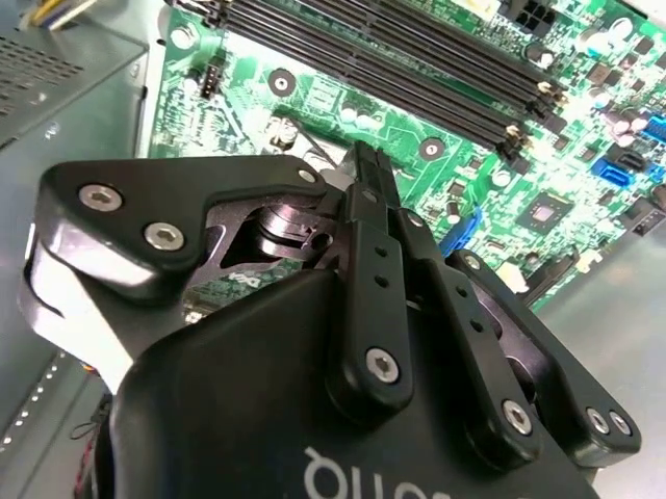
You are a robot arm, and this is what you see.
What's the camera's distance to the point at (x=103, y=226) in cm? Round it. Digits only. 7
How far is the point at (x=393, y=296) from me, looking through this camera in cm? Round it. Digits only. 9
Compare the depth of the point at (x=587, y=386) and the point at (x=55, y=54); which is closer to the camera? point at (x=587, y=386)
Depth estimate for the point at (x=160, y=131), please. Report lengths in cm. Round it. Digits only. 20
